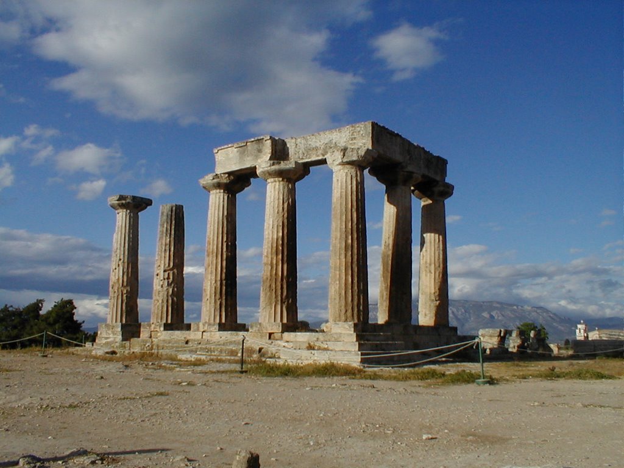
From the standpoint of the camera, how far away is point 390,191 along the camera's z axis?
2448cm

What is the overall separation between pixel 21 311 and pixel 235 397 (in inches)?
1386

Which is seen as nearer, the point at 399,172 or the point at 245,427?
the point at 245,427

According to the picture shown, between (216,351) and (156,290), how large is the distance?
7212 millimetres

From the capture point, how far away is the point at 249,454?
5.41 metres

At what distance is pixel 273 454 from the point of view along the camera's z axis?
7.43 meters

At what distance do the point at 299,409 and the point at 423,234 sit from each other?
17.4m

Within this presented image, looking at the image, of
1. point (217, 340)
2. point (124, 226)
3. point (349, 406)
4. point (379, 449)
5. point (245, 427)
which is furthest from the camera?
point (124, 226)

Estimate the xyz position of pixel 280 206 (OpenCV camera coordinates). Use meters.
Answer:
(-1.21, -1.02, 23.69)

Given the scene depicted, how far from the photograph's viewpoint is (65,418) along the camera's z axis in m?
9.80

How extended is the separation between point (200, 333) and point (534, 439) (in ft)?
60.1

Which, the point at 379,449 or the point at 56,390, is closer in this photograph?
the point at 379,449

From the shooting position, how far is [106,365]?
20766mm

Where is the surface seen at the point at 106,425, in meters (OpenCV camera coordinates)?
(-3.03, 2.83, 9.27)

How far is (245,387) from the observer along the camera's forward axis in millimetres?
13820

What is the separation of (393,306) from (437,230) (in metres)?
4.65

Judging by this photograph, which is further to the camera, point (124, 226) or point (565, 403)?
point (124, 226)

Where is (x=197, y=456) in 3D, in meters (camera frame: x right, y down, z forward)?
(-1.33, 2.58, 7.28)

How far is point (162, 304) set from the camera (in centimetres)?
2844

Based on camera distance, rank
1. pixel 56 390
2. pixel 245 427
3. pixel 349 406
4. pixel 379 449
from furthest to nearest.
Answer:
pixel 56 390 > pixel 349 406 > pixel 245 427 > pixel 379 449

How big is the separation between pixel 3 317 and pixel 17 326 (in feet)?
4.73

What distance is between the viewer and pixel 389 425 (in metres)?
9.30

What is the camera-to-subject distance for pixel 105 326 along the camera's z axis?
28.7m
